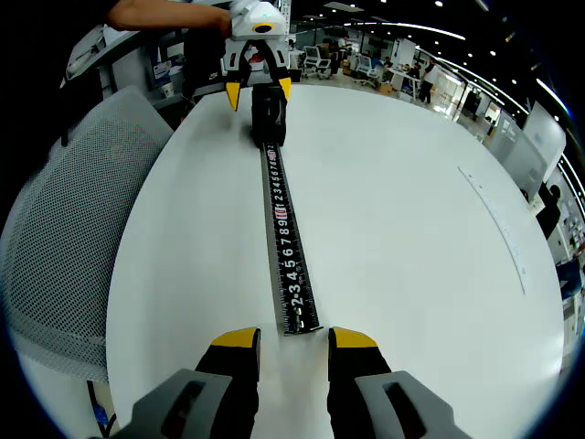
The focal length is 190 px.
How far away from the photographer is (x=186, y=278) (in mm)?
142

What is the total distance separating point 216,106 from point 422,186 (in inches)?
17.58

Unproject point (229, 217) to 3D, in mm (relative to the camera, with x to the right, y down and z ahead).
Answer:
(-63, -15, 179)

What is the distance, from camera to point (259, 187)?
0.662 ft

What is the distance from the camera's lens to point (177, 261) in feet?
0.491

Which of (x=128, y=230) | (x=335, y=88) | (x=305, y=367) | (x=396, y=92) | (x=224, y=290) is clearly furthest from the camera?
(x=396, y=92)

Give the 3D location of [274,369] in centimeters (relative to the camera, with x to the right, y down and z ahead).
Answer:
(-1.4, 9.6, 11.2)

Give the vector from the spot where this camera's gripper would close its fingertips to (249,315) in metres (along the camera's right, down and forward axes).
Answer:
(-0.038, 0.000, 0.007)

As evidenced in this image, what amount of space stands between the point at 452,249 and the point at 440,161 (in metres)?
0.219

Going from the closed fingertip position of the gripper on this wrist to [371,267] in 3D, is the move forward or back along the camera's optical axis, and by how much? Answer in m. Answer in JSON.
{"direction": "forward", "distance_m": 0.034}

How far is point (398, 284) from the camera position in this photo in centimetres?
15.1

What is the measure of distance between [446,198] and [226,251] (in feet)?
0.998

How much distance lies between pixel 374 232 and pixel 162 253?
0.206m

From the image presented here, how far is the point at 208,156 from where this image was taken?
0.232 m

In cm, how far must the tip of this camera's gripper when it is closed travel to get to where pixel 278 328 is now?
1.8

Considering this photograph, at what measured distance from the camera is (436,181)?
244 mm

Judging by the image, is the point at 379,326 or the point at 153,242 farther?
the point at 153,242

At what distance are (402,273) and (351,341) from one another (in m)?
0.102

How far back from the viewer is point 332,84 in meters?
2.764

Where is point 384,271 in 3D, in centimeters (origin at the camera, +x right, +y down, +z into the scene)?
(8.0, 3.5, 15.8)

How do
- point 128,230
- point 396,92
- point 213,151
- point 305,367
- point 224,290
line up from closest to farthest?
1. point 305,367
2. point 224,290
3. point 128,230
4. point 213,151
5. point 396,92

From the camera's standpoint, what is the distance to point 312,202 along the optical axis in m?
0.195

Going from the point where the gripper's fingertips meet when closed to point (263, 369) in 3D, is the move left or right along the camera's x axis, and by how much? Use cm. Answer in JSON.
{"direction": "left", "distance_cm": 2.6}

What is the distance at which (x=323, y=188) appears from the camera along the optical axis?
0.207 m

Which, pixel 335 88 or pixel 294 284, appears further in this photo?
pixel 335 88

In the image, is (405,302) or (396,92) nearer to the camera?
(405,302)

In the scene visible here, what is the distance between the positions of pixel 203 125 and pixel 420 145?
42.8 centimetres
